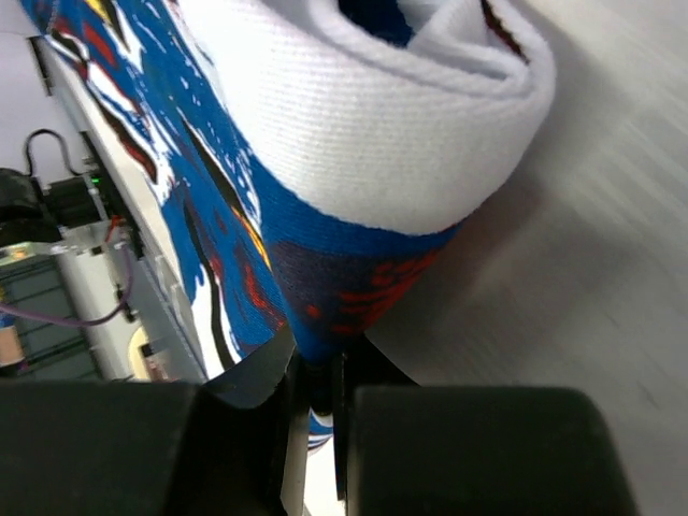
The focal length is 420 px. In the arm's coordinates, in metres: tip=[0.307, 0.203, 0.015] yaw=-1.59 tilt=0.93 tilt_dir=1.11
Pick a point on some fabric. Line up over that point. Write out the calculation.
Fabric: at (314, 140)
Where the gripper would land: (335, 306)
Offset right in the image ≈ 0.047 m, ignoring height (the point only appears left of the landing spot because of the viewpoint)
Offset up in the image ≈ 0.075 m
Image right, in the arm's axes = (cos(yaw), sin(yaw)) = (cos(-1.59), sin(-1.59)) = (-0.019, -1.000)
Image up, in the arm's axes = (-sin(yaw), cos(yaw)) = (1.000, -0.019)
Move = offset right × image right + offset up × image up = 0.047 × (-0.019, -1.000) + 0.075 × (1.000, -0.019) = (0.074, -0.048) m
Target = tip + move = (0.307, 0.203) + (0.074, -0.048) = (0.381, 0.155) m
Distance to move = √(0.074² + (-0.048)²) = 0.088 m
Lined up before moving (within 0.02 m)? 0.088 ≥ 0.02, so no
